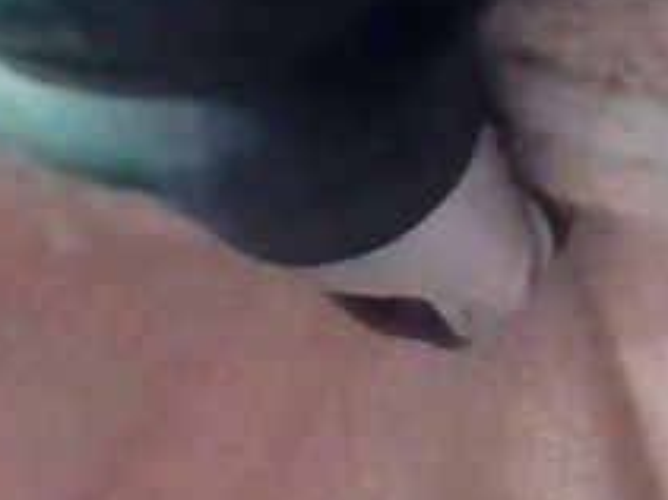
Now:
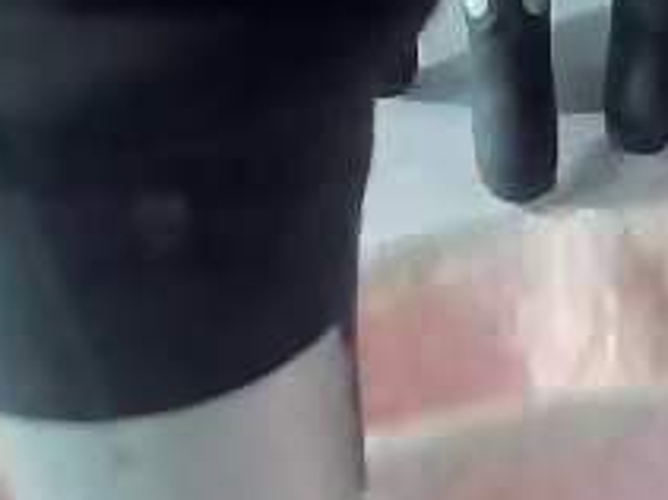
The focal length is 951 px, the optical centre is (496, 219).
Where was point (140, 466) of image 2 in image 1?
moved
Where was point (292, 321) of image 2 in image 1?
on the gripper
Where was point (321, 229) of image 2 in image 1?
on the gripper
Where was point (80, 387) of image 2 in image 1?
on the gripper
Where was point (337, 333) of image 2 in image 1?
on the gripper
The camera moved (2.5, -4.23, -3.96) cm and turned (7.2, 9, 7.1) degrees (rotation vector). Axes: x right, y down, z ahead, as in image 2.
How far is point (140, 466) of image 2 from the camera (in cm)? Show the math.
Same point in image 1: it moved, so can't triangulate
Depth: about 6.0 cm
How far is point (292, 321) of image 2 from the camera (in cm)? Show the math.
Same point in image 1: it moves with the camera, so can't triangulate
Depth: about 6.2 cm
